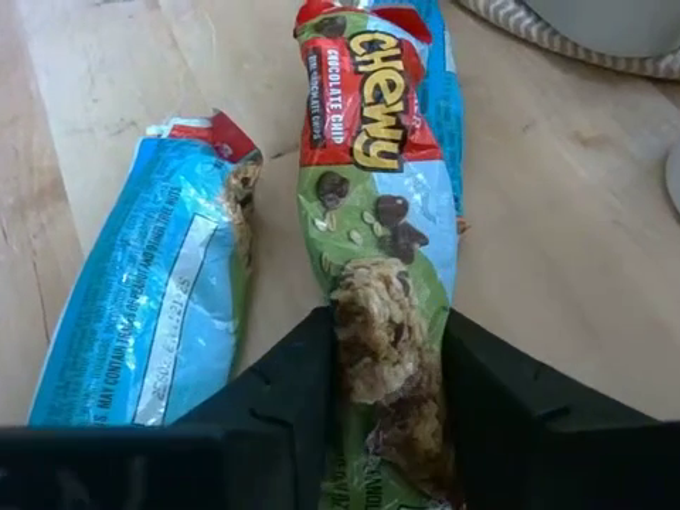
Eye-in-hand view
Input: The surface at <148, 360> to the surface at <662, 118>, how far (inches)? Round it. Format: JSON
Output: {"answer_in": 6}
Input: How much distance separates the camera from the surface at <650, 211> (inches)? Round it. Format: JSON
Output: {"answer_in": 5}
Input: Give the depth of the surface at <662, 118> relative to the camera. In inches, please. Round it. Format: JSON
Output: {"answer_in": 5}
Input: Estimate the distance from the camera to the surface at <394, 146>. In inches, please. Round it. Format: JSON
Output: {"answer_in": 4}
Input: I need the actual distance from the surface at <186, 400> to the surface at <452, 322>, not the on-screen one. In inches, please. Round it. Format: JSON
Output: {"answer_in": 2}
Input: Say the depth of the surface at <359, 305>. In inches, please. Round it. Format: JSON
Output: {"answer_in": 3}
Input: Roughly how far is the surface at <359, 305> from the surface at <650, 211> in the actual scene (inches)? Round it. Format: JSON
Output: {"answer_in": 4}
